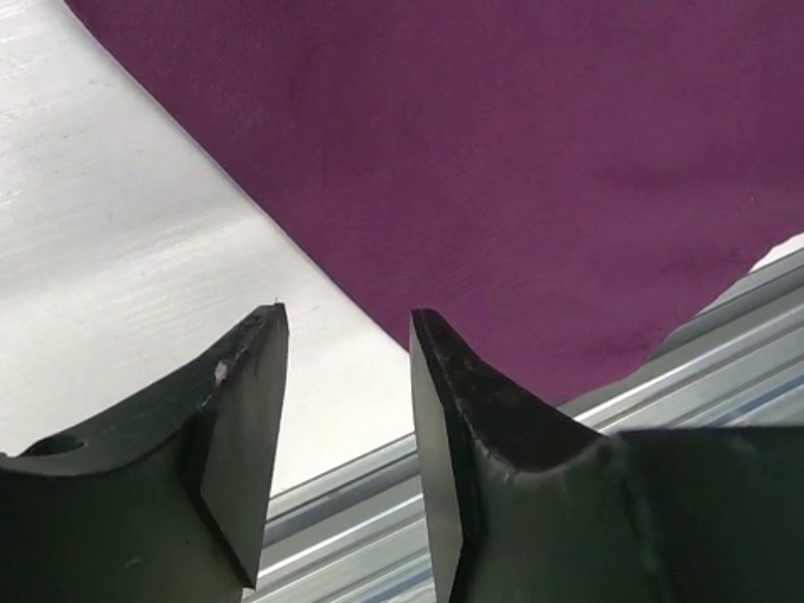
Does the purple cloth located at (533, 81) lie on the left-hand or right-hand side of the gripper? The lateral correction needed for the purple cloth is to the right.
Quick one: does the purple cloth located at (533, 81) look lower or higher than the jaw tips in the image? In the image, the purple cloth located at (533, 81) appears higher than the jaw tips.
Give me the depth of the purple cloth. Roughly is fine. The range from the camera to the purple cloth is 0.19 metres.
